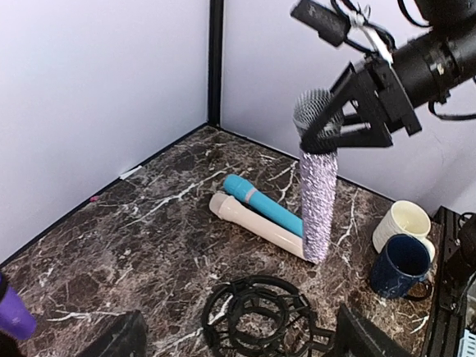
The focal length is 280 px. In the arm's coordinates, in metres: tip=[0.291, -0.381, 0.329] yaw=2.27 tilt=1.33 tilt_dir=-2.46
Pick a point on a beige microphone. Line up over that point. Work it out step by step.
Beige microphone: at (254, 225)
Where the gripper would land: below the image
Offset right in the image ≈ 0.047 m
Offset up in the image ≈ 0.305 m
Image right, in the arm's axes = (cos(yaw), sin(yaw)) = (cos(2.27), sin(2.27)) = (-0.644, 0.765)
Image up, in the arm's axes = (-sin(yaw), cos(yaw)) = (-0.765, -0.644)
Move = offset right · image right + offset up · image up = 0.047 · (-0.644, 0.765) + 0.305 · (-0.765, -0.644) = (-0.264, -0.160) m
Goal = tip + move = (0.291, -0.381) + (-0.264, -0.160) = (0.027, -0.541) m
Length of the move = √((-0.264)² + (-0.160)²) = 0.309 m
Lined up already (within 0.02 m)? 0.309 ≥ 0.02, so no
